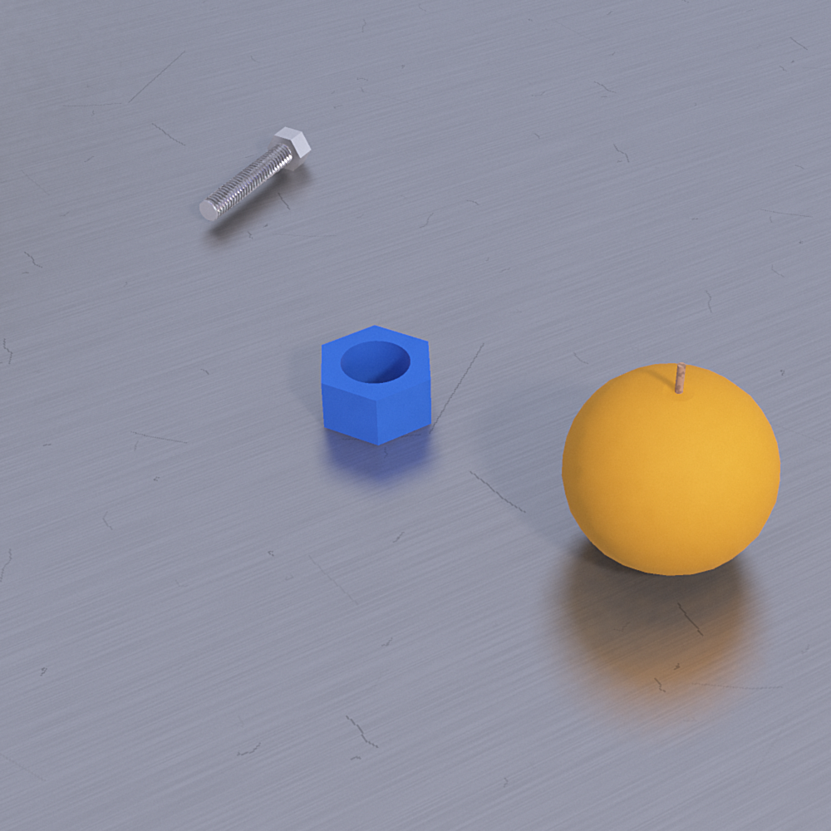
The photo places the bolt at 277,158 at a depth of 0.693 m.
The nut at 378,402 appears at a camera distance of 0.546 m.
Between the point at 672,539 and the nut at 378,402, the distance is 0.123 m.
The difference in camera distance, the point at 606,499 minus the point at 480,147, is -0.243 m.
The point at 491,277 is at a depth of 0.638 m.
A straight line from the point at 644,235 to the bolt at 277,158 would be 0.164 m long.
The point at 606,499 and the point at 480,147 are 0.285 m apart.
